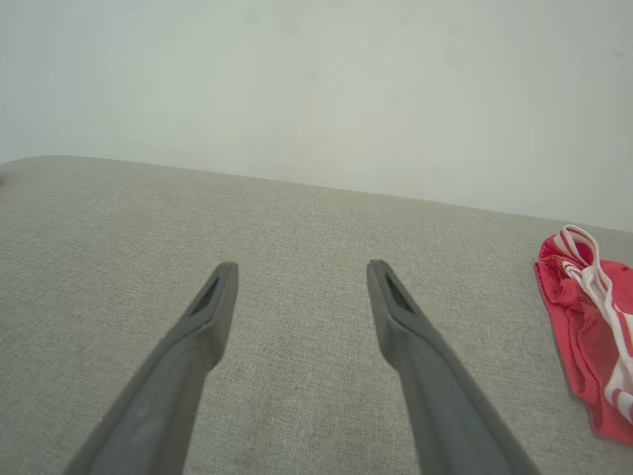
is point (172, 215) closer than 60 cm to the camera Yes
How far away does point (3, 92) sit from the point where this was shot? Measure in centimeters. 71.1 cm
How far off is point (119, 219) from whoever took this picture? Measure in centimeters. 32.8 cm
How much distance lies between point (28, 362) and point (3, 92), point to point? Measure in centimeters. 84.4 cm
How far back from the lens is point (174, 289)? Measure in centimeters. 24.3 cm
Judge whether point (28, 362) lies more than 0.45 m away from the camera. No
